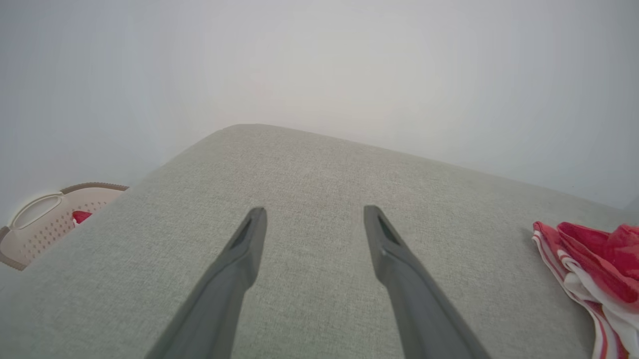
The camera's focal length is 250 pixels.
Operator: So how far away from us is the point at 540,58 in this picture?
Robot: About 47.9 centimetres.
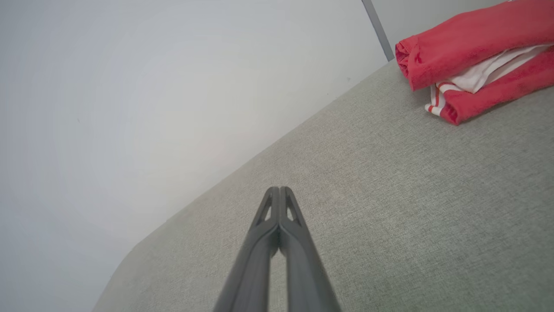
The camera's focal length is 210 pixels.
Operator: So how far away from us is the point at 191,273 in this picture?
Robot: About 30.6 centimetres.
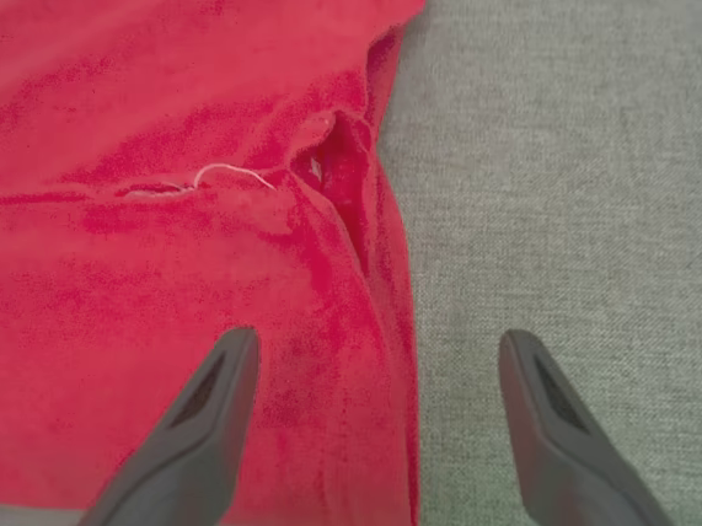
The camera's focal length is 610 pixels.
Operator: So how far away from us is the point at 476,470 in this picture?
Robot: About 14.4 centimetres.
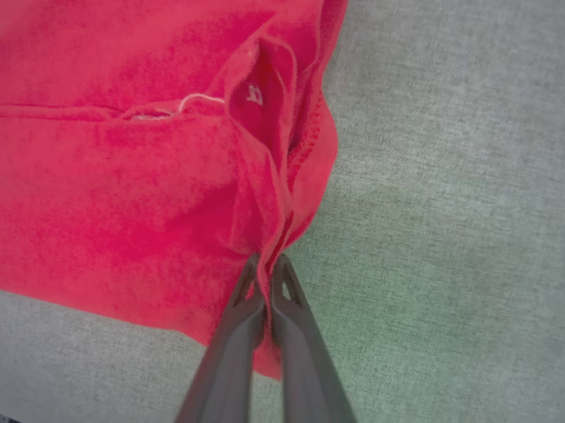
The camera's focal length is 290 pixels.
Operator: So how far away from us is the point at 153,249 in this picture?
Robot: About 11.1 centimetres.
